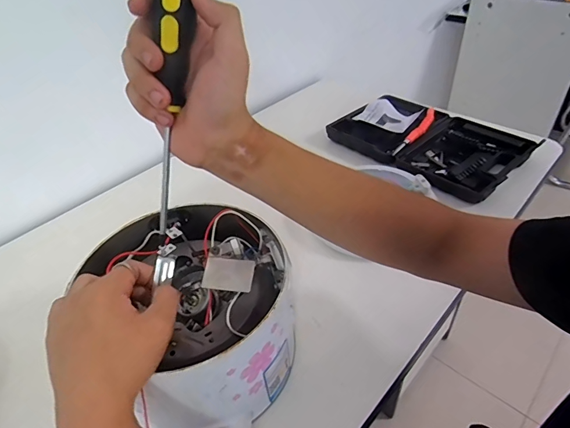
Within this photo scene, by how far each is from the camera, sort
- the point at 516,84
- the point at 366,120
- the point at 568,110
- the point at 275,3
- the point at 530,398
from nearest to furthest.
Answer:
1. the point at 366,120
2. the point at 530,398
3. the point at 516,84
4. the point at 275,3
5. the point at 568,110

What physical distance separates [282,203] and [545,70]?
135.2 cm

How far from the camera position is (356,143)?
77.1 centimetres

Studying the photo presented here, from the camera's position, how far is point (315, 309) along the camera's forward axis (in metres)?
0.50

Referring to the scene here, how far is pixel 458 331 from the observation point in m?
1.16

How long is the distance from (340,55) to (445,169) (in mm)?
1057

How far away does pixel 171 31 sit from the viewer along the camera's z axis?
285mm

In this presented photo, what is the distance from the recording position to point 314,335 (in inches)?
19.07

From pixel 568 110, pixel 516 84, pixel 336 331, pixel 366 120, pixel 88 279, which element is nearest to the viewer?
pixel 88 279

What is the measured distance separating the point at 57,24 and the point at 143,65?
0.90 m

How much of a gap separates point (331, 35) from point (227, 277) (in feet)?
4.62

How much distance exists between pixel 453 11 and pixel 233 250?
1.47 meters

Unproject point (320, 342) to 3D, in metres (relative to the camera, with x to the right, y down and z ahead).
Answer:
(0.044, 0.157, 0.479)

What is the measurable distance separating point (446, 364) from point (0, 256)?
115.1cm

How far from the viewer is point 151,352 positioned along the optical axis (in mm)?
295

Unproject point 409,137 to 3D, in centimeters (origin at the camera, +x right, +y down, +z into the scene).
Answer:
(23.6, -14.5, 74.1)

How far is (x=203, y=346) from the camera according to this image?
1.169 ft

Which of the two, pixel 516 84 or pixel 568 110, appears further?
pixel 568 110

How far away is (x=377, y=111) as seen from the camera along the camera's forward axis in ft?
2.69

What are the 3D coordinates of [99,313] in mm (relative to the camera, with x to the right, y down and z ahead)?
(-139, 75, 292)

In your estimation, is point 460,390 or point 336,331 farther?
point 460,390

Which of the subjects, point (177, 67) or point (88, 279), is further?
point (88, 279)

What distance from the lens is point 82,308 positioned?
0.30 meters
